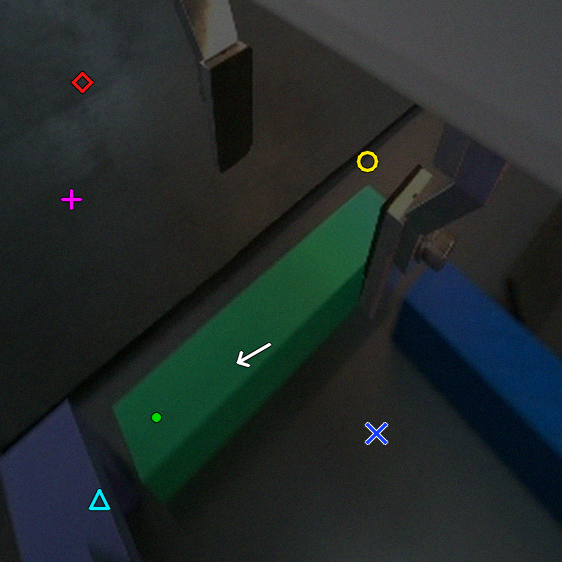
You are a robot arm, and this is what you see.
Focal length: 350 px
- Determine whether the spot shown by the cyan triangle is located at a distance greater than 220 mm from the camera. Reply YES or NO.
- NO
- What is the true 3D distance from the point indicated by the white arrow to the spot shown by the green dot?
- 47 mm
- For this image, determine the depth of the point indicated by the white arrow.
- 191 mm
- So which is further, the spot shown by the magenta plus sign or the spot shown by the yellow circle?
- the spot shown by the yellow circle
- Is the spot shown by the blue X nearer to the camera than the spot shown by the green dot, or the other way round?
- the spot shown by the green dot
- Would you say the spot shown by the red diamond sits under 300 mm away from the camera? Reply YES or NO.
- YES
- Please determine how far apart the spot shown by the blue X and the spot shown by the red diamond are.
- 249 mm
